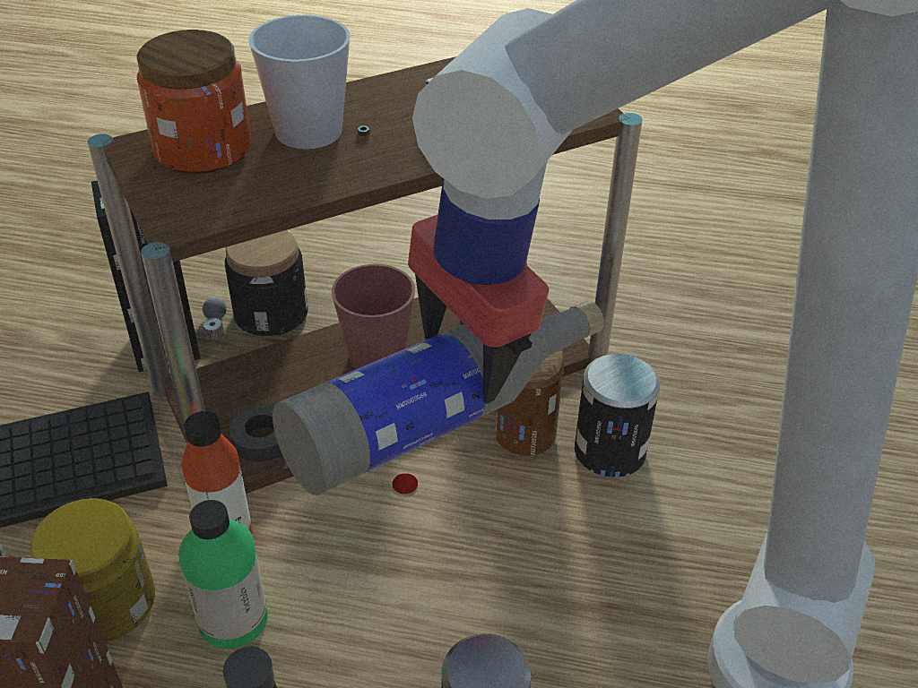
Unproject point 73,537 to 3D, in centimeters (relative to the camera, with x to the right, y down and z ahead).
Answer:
(-32.2, 16.3, 88.0)

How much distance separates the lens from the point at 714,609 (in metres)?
0.953

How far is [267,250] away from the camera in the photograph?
1.169 m

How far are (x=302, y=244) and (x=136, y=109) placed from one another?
0.438 metres

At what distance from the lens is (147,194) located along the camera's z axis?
2.876ft

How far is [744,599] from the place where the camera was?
82.0cm

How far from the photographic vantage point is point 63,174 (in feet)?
4.788

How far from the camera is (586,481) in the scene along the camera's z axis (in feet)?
3.486

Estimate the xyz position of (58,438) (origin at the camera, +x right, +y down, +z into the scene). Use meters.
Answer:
(-0.409, 0.097, 1.074)

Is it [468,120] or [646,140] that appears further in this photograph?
[646,140]

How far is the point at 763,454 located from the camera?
109.2 cm

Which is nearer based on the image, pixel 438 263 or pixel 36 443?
pixel 438 263

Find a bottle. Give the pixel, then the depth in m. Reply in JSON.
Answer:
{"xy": [213, 467], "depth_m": 0.916}

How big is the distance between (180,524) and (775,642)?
0.556 meters

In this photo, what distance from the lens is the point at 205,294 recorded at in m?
1.272

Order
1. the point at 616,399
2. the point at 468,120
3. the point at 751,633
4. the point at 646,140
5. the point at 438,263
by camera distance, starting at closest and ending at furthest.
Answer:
the point at 468,120 → the point at 438,263 → the point at 751,633 → the point at 616,399 → the point at 646,140

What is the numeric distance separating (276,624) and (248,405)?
264 millimetres

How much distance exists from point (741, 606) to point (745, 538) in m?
0.204
